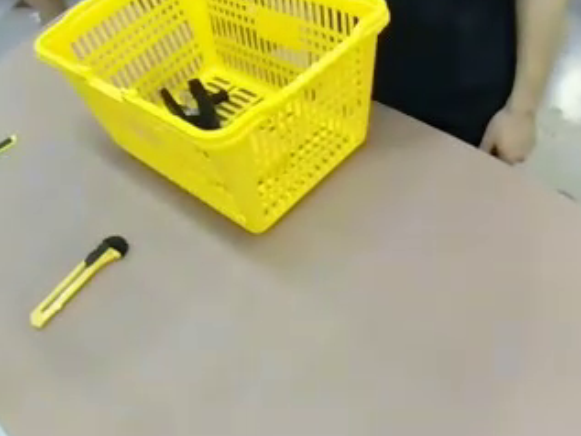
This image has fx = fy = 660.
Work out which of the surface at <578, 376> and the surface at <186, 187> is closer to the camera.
surface at <578, 376>
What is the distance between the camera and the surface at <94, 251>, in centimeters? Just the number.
74.7
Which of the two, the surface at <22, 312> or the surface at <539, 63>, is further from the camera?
surface at <539, 63>
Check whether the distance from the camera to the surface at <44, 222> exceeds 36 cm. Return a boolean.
true
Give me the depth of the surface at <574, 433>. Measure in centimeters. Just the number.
53.8
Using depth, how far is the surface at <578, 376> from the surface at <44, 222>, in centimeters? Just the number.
64.7
